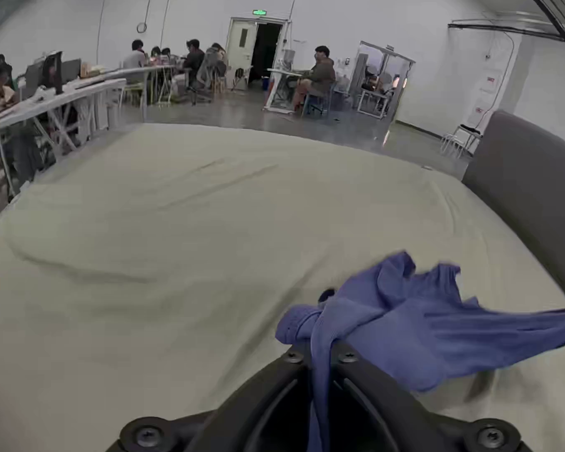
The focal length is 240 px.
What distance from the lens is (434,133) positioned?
6.23 m

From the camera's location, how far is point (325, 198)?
63.9 cm

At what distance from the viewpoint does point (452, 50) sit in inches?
176.66

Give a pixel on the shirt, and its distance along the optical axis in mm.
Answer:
[436,332], 204 mm

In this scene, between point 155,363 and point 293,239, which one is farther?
point 293,239

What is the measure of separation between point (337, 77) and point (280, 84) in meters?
2.73

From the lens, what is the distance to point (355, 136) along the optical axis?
359.0 centimetres

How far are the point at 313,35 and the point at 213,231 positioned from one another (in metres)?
6.71

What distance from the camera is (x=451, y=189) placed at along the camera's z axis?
94.2 cm

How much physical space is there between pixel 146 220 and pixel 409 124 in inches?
305.42

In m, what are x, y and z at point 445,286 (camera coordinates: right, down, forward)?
(0.277, 0.102, 0.331)

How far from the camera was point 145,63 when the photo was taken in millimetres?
3195

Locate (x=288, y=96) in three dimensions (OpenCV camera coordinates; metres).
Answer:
(0.054, -2.416, 4.008)

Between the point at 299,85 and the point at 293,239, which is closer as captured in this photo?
the point at 293,239

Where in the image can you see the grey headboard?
(557, 194)

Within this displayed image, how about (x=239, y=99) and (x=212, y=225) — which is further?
(x=239, y=99)

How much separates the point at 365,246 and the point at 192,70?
4391 millimetres

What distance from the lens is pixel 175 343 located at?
279 mm

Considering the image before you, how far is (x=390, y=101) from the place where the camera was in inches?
230.63
